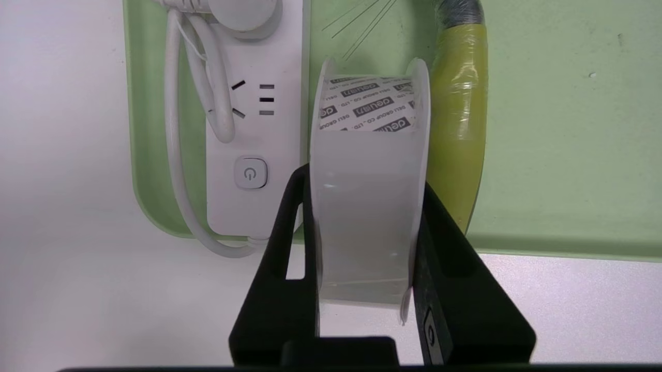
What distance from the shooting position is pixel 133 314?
225mm

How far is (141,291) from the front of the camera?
0.729 feet

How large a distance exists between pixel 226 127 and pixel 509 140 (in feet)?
0.489

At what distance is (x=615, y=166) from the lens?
178 mm

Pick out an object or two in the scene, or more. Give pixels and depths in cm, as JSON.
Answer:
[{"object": "yellow-green handle", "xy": [461, 129], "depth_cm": 15.1}, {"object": "green tray", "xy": [558, 129], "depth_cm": 17.9}, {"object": "white power strip", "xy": [253, 129], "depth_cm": 16.2}]

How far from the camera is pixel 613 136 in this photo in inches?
6.95

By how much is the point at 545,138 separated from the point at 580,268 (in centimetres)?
7.7

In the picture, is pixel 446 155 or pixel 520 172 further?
pixel 520 172

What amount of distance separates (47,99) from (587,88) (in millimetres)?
323

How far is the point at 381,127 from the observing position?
128 millimetres

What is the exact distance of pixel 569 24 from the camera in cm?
17.3

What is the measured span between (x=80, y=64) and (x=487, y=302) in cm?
25.8

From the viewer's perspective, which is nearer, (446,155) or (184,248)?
(446,155)

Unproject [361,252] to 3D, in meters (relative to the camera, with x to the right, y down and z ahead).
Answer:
(0.012, 0.026, 0.134)

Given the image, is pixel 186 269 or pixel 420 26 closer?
pixel 420 26

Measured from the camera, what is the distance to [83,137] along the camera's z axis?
214 millimetres

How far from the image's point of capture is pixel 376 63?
186 mm

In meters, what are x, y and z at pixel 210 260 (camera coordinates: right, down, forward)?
(-0.077, 0.046, 0.214)
